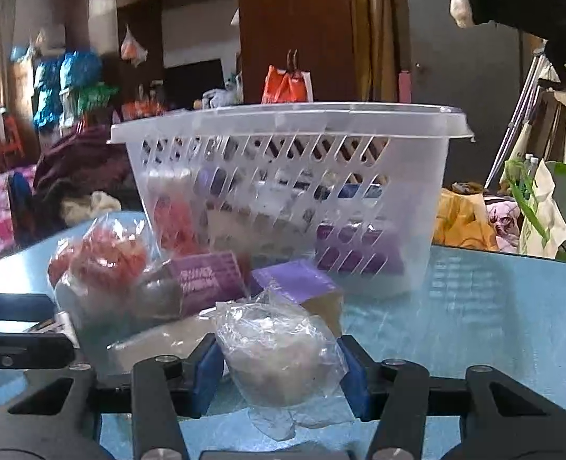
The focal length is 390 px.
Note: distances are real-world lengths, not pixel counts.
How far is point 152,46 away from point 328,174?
353.4cm

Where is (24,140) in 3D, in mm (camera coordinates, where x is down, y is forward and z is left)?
(-872, 3056, 2412)

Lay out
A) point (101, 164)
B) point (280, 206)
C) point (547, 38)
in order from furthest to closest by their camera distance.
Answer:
point (101, 164)
point (547, 38)
point (280, 206)

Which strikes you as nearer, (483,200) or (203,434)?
(203,434)

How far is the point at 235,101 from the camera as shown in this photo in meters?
2.72

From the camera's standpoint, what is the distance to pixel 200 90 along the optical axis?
2.99 metres

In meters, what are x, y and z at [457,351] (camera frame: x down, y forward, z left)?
(0.070, 0.208, -0.103)

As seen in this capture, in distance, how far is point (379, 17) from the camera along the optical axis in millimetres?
2395

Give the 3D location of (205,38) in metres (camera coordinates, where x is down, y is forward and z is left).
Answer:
(-1.636, 3.034, 0.655)

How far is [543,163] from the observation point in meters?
0.68

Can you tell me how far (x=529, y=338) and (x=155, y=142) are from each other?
30.1 centimetres

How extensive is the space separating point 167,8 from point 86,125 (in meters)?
1.28

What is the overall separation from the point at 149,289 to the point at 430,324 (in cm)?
17.4

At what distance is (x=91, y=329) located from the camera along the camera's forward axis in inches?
8.88

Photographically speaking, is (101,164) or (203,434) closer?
(203,434)

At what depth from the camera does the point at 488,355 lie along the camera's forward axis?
20.0 cm

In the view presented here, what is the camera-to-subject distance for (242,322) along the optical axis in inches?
5.28

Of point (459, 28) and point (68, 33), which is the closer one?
point (459, 28)

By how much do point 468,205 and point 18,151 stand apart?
360.1 cm

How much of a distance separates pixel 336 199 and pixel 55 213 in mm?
981

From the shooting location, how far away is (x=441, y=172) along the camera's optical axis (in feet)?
0.78

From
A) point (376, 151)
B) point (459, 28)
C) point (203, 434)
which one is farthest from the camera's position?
point (459, 28)

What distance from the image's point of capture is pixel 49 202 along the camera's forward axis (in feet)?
3.18
